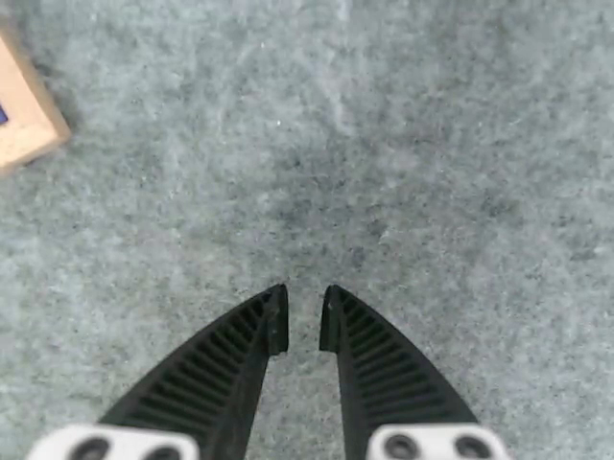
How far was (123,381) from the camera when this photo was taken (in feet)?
0.466

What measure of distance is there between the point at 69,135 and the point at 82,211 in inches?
0.90

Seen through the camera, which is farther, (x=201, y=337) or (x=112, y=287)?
(x=112, y=287)

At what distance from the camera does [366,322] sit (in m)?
0.111

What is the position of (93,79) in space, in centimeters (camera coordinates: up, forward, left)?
(4.3, 12.9, 6.2)

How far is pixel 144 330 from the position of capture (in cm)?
14.0

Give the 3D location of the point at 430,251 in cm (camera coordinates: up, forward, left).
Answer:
(-0.9, 14.0, -4.1)

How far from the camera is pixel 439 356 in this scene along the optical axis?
0.146 meters

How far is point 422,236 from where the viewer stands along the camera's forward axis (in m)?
0.140

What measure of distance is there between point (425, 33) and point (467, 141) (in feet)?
0.115

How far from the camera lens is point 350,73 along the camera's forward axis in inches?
5.15

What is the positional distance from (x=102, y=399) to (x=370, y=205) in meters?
0.107

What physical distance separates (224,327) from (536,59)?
0.121 metres

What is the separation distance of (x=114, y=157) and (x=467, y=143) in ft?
0.356

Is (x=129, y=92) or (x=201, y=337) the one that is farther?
(x=129, y=92)

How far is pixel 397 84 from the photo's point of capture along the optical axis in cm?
13.2

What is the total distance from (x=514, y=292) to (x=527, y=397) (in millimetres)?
37

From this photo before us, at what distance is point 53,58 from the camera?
5.02 inches

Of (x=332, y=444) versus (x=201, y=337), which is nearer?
(x=201, y=337)

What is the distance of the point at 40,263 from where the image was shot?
0.445ft

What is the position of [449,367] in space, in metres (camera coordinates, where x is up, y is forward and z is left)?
(-0.048, 0.146, -0.049)
